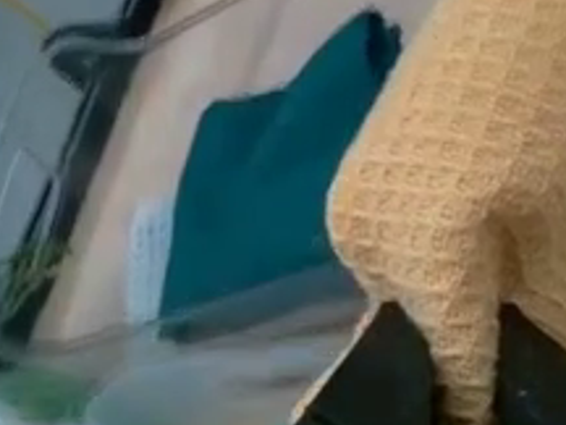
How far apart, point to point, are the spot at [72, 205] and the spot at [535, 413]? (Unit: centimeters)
49.7 cm
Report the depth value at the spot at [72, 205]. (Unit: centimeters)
54.5 cm
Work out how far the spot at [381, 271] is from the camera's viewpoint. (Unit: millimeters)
103 mm
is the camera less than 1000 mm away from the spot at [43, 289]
yes
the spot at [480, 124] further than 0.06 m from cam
yes
